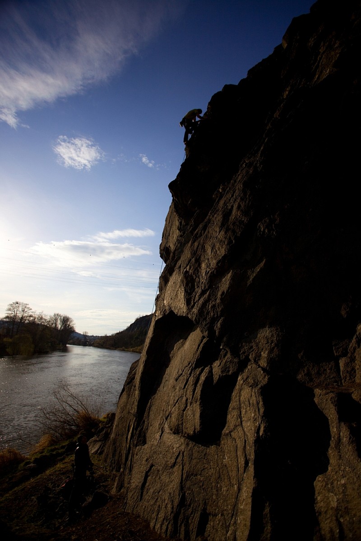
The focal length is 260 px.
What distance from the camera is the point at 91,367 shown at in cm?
4294

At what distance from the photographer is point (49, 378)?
1199 inches

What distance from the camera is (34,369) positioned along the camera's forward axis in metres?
36.2

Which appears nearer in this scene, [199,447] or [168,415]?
[199,447]

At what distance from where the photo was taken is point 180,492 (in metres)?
5.59

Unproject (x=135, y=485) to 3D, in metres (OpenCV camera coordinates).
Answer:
(-1.19, 5.70, 6.88)

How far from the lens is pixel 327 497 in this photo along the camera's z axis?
13.3 ft

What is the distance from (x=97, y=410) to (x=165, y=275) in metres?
12.5

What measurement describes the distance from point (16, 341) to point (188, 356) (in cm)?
5776

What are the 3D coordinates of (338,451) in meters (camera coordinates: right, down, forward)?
(2.54, 2.91, 4.19)

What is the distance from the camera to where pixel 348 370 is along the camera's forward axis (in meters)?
5.09

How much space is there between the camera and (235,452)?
16.7 ft

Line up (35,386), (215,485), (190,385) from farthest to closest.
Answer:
(35,386)
(190,385)
(215,485)

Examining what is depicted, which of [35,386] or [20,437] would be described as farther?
[35,386]

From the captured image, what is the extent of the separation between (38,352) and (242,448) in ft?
226

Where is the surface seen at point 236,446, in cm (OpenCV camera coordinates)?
(110, 346, 512)

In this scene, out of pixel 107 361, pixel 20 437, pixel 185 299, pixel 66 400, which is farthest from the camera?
pixel 107 361

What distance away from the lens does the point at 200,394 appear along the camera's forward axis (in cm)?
608

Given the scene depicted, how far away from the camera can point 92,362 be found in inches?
2009

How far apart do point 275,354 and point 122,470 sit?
6358mm

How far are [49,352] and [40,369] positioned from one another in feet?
117

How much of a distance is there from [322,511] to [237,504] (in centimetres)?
139
